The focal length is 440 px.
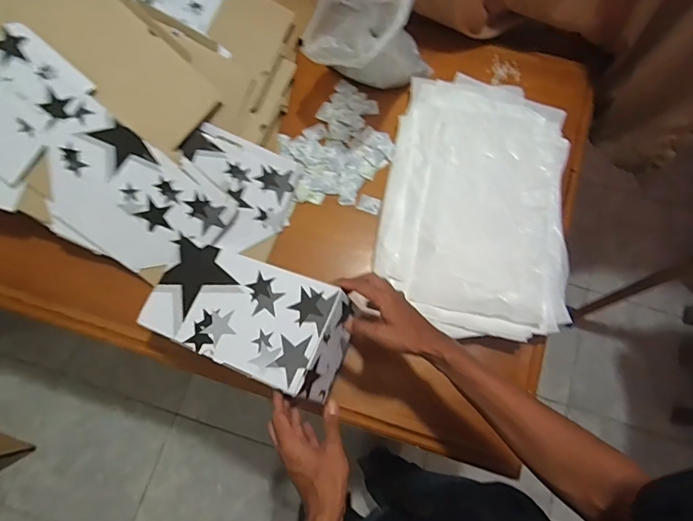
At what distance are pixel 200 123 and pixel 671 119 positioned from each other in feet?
2.649

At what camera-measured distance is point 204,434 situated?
1.360 meters

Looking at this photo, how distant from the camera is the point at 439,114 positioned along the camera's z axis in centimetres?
79.3

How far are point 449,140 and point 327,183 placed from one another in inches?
9.15

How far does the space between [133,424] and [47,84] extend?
107.1 centimetres

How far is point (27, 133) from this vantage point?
663 mm

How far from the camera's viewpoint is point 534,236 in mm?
739

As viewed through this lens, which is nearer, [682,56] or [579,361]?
[682,56]

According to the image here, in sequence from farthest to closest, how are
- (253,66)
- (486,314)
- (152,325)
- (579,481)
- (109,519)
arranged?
(109,519)
(253,66)
(486,314)
(152,325)
(579,481)

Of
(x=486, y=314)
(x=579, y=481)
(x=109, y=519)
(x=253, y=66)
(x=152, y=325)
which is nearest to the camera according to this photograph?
(x=579, y=481)

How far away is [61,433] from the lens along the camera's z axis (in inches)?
54.34

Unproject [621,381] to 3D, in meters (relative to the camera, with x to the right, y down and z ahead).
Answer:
(0.866, 0.381, 1.367)

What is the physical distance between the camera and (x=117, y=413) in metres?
1.382

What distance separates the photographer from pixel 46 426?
1.393 m

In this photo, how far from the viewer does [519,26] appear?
2.655 feet

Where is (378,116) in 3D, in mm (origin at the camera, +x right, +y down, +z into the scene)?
(62, -280, 850)

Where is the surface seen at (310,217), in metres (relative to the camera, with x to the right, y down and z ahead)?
(-0.065, -0.078, 0.792)

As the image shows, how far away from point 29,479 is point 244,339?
1263 millimetres

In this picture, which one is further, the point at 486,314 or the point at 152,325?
the point at 486,314

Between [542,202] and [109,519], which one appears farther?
[109,519]

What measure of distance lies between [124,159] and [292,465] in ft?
1.715

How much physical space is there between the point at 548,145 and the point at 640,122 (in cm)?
19.0

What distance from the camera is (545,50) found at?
2.696 feet
